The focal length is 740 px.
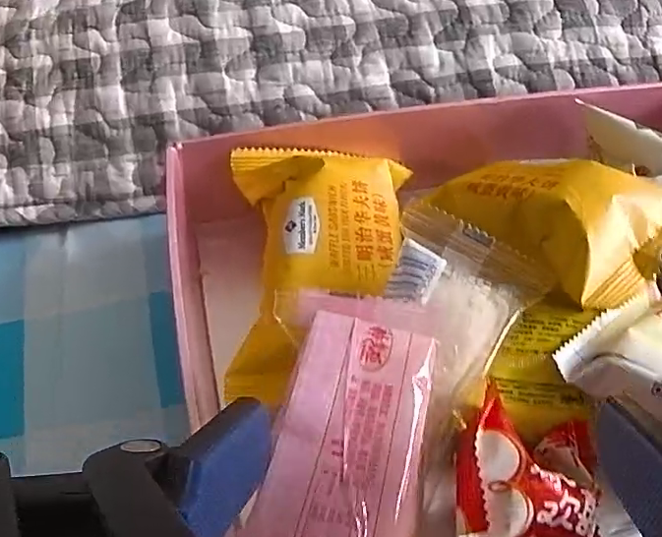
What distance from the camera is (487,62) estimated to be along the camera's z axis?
33.3 centimetres

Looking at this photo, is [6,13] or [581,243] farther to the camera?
[6,13]

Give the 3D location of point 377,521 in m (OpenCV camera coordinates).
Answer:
(0.009, 0.055, 0.155)

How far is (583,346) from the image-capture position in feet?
0.72

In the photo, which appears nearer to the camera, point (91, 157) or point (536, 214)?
point (536, 214)

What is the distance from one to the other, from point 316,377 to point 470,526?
55 millimetres

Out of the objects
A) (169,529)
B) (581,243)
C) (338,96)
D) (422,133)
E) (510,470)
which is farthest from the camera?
(338,96)

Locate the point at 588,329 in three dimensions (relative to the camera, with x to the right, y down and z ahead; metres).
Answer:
(0.081, 0.020, 0.222)

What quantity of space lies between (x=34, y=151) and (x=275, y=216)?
5.31 inches

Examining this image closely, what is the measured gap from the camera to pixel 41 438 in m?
0.25

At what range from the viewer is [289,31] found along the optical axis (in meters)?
0.34

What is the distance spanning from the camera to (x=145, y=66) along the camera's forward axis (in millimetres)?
328

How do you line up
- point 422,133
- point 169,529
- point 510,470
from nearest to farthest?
point 169,529
point 510,470
point 422,133

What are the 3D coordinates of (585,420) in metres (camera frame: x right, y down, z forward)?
(0.079, 0.048, 0.217)

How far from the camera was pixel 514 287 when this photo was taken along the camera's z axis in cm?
22.4

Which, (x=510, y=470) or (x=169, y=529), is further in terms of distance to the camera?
(x=510, y=470)

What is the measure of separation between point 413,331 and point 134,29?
8.84 inches

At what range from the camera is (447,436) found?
0.19 metres

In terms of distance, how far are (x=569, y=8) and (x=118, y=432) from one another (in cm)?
28.6

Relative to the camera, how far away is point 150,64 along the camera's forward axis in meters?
0.33

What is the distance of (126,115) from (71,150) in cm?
3.0

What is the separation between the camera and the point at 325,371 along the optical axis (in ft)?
0.59

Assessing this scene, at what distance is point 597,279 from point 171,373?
157 millimetres
